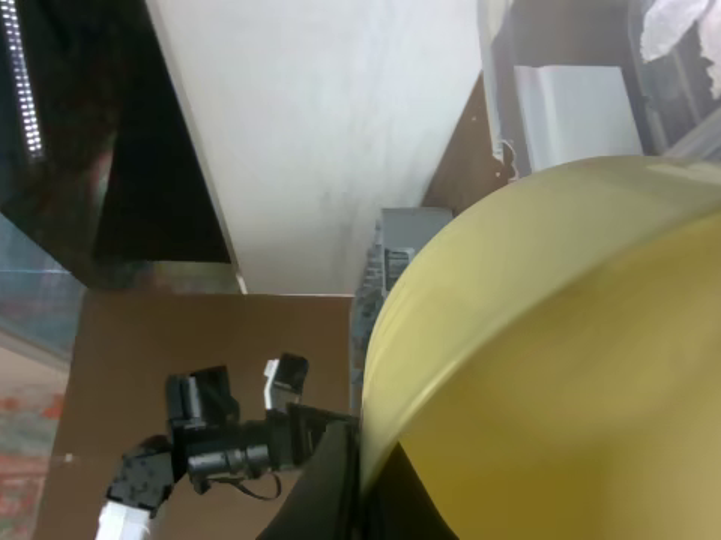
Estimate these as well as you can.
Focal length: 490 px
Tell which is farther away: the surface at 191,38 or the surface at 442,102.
surface at 442,102
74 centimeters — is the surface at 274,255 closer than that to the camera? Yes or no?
no
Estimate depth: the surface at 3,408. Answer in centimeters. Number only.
139.2
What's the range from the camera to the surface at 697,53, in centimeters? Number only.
22.4
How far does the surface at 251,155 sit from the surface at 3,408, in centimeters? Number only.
122.4
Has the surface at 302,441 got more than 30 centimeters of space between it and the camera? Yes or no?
yes
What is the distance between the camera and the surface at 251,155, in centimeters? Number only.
74.4
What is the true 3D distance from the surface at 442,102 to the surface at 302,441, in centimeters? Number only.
45.3
